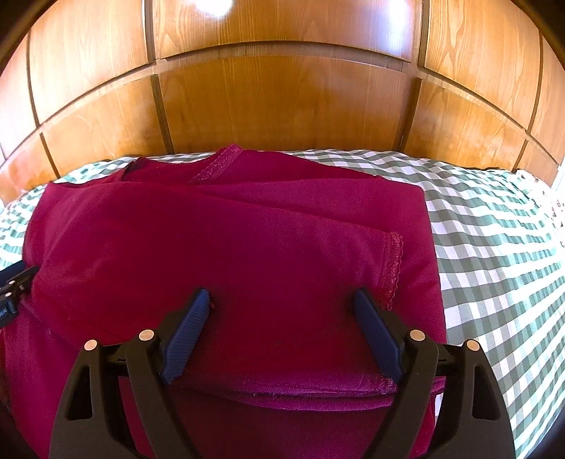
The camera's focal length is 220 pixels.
[request] What's the distance from my viewpoint to pixel column 273, row 254?
[reply] Approximately 11.5 centimeters.
[request] I need to know if pixel column 297, row 164 is closer than 8.9 centimeters to the camera. Reply YES or NO.
[reply] NO.
[request] I'd like to know the distance between pixel column 422, row 217 and pixel column 357, row 77.
[reply] Approximately 22.7 centimeters.
[request] Please report the distance between the lens and pixel column 188, row 392.
[reply] Approximately 7.6 centimeters.
